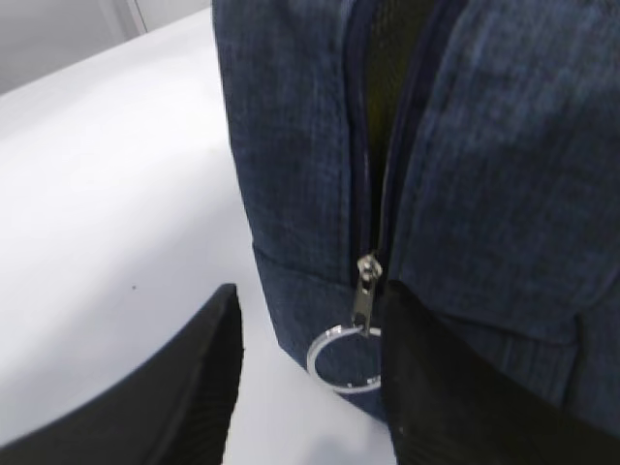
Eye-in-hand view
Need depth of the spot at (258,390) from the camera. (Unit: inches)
About 9.1 inches.
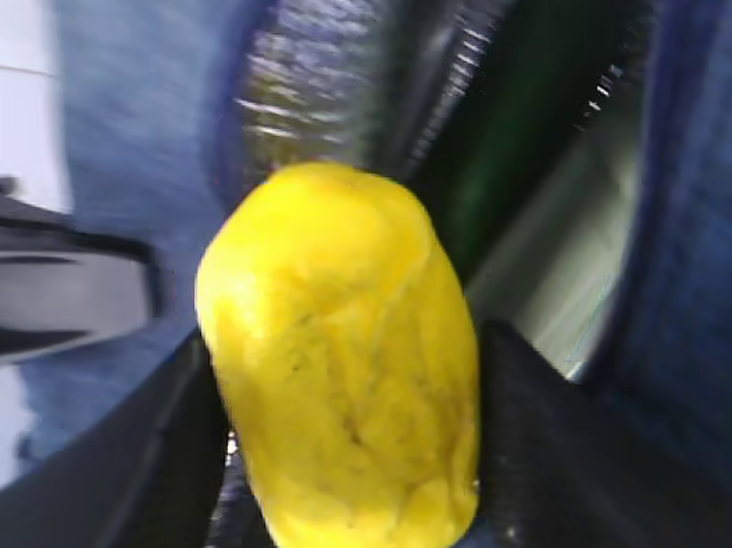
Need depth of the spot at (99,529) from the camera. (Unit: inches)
About 2.6 inches.
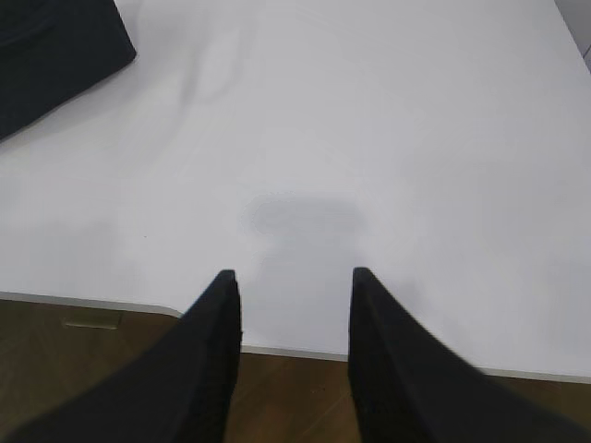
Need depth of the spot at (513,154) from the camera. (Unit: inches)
About 19.1 inches.
